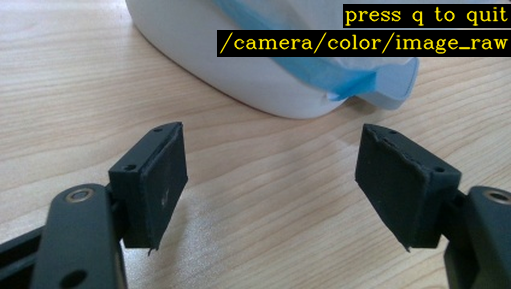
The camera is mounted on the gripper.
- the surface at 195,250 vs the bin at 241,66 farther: bin at 241,66
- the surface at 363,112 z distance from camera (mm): 195
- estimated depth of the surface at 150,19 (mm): 159
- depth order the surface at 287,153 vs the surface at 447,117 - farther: surface at 447,117
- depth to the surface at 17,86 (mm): 138
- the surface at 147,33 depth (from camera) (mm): 172
